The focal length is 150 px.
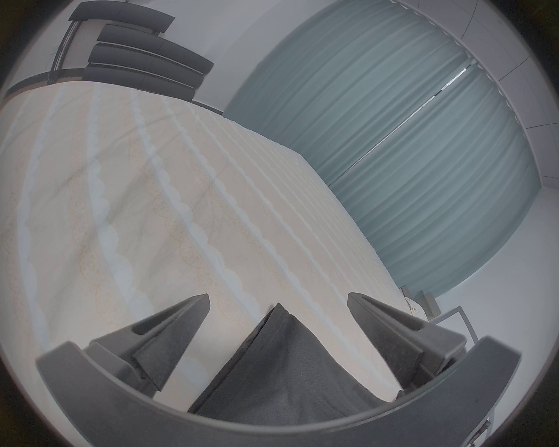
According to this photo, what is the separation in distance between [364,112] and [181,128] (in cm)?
145.4

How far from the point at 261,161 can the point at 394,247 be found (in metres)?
1.429

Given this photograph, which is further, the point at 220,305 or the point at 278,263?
the point at 278,263

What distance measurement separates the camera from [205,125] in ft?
0.943

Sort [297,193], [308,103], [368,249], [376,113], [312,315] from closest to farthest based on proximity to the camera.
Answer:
[312,315] → [297,193] → [368,249] → [376,113] → [308,103]

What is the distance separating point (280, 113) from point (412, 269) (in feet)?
6.702

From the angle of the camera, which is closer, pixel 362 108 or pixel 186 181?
pixel 186 181

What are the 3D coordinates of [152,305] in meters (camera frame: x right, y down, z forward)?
(-0.086, 0.056, 0.075)

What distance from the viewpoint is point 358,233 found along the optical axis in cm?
86.3

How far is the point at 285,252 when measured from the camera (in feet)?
0.719

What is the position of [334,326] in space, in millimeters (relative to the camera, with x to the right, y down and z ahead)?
(82, 154, 190)

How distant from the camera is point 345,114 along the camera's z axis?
1.092m

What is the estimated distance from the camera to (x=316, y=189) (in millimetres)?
686

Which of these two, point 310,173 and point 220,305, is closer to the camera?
point 220,305

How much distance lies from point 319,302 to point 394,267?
150.3cm

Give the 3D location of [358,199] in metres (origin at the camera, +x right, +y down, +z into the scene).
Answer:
(0.712, -0.214, 1.246)

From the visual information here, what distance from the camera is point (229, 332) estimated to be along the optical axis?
101 mm

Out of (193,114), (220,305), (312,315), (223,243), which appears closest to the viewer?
(220,305)

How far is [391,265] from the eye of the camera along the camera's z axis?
1.225m

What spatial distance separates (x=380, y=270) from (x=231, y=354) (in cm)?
89.2

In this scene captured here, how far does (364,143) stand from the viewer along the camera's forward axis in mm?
1097

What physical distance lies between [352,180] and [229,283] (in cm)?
137.3

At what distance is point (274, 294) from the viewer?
158 millimetres
